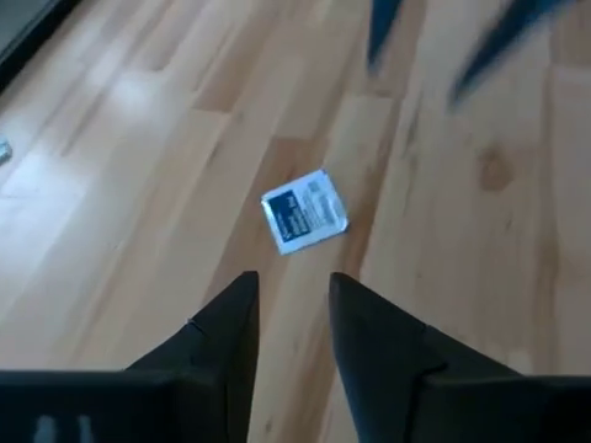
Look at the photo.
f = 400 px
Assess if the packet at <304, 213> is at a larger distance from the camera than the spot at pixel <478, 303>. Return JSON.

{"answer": true}

